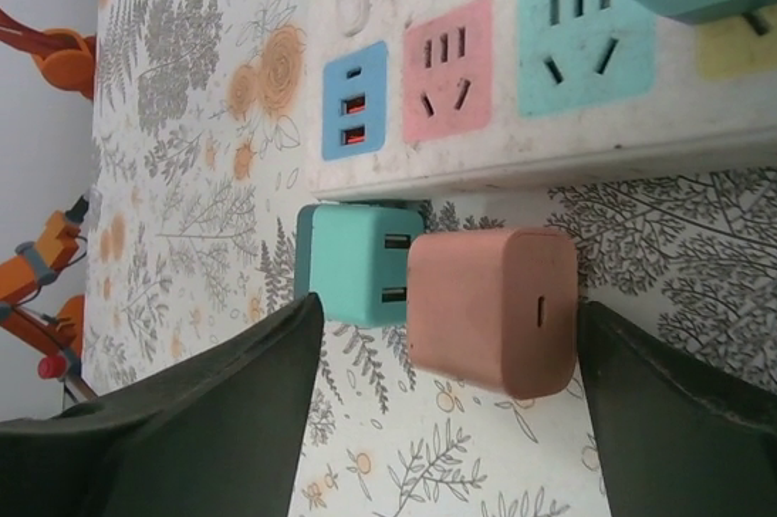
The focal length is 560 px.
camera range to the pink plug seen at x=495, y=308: 13.9 cm.
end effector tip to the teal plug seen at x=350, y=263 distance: 5.1 cm.
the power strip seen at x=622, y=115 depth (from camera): 11.3 cm.
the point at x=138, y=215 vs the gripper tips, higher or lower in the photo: Higher.
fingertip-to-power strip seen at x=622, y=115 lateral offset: Right: 3.6 cm.
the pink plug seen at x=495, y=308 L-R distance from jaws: Right: 1.2 cm.
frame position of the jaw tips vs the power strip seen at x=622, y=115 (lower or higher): Lower.
